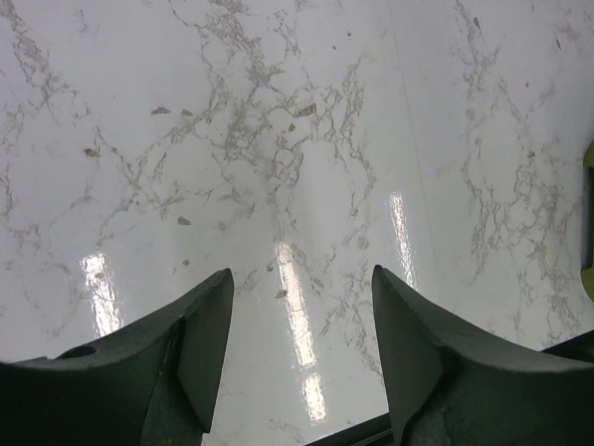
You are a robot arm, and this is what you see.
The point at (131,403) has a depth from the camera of 6 centimeters.
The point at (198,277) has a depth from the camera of 32 centimeters.
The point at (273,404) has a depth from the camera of 34 centimeters.
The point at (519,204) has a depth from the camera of 44 centimeters.
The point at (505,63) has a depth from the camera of 44 centimeters.
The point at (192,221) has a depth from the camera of 32 centimeters.
